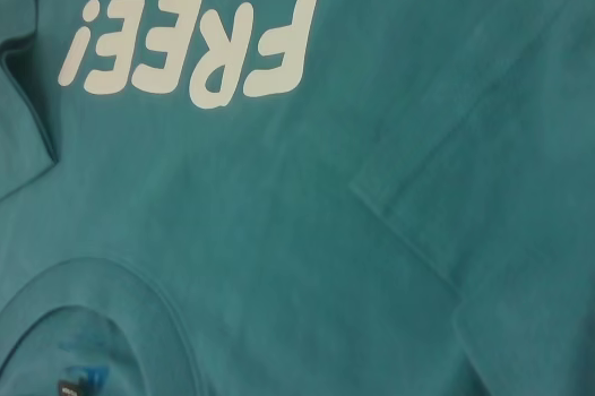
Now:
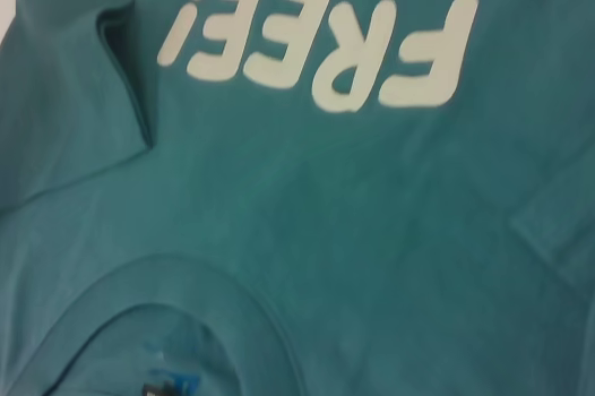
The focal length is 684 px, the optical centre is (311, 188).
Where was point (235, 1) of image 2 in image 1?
[122, 20]
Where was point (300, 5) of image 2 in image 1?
[175, 16]
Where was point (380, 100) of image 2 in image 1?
[244, 93]
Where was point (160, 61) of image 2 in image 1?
[60, 82]
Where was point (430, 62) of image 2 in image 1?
[282, 54]
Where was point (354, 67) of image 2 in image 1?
[222, 66]
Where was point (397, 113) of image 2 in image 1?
[258, 103]
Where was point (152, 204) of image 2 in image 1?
[60, 214]
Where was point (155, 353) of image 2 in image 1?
[69, 352]
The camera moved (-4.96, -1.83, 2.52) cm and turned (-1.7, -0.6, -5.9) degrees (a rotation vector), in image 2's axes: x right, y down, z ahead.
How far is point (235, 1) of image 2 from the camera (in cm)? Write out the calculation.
Same point in image 1: (122, 20)
Lens distortion: small
Without the rotation = (122, 20) rotated by (1.7, 0.6, 5.9) degrees = (148, -20)
Parallax in x = 148 - 235 = -87 px
Pixels from centre = 148 - 311 = -163 px
Depth = (focal length * move right - pixels from centre * move ahead) / parallax = (684 * (-4.96) - (-163) * 2.52) / (-87) = (-3392.64 - (-410.76)) / (-87) = -2981.88 / (-87) = 34.3 cm
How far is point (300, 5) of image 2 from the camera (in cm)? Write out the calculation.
Same point in image 1: (175, 16)
Lens distortion: small
Without the rotation = (175, 16) rotated by (1.7, 0.6, 5.9) degrees = (201, -18)
Parallax in x = 201 - 300 = -99 px
Pixels from centre = 201 - 311 = -110 px
Depth = (focal length * move right - pixels from centre * move ahead) / parallax = (684 * (-4.96) - (-110) * 2.52) / (-99) = (-3392.64 - (-277.2)) / (-99) = -3115.44 / (-99) = 31.5 cm
